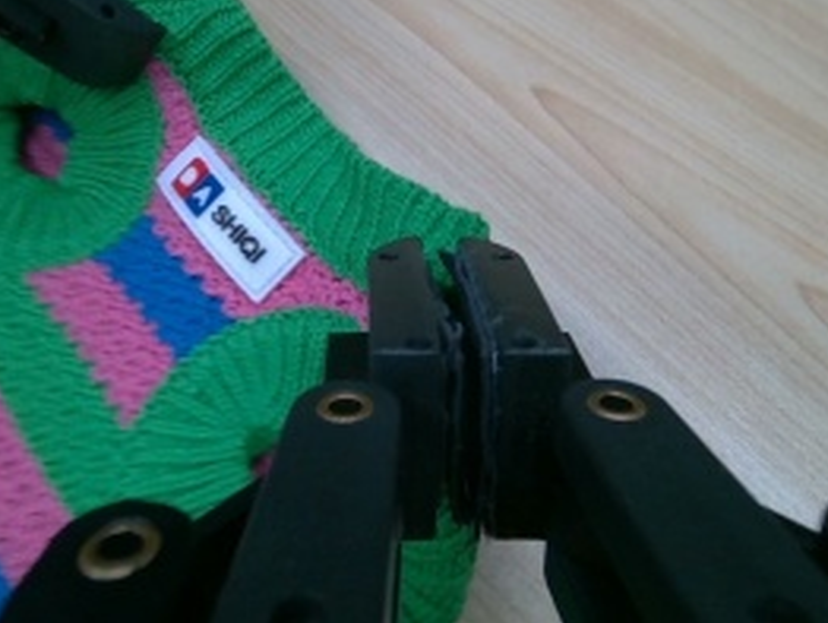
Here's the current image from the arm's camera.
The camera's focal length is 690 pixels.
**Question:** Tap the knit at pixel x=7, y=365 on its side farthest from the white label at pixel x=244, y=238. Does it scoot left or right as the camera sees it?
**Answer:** right

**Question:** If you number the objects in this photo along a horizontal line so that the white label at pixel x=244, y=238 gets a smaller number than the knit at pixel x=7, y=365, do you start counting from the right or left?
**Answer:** right

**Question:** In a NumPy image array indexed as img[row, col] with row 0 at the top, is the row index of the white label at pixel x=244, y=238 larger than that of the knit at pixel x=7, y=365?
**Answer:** no

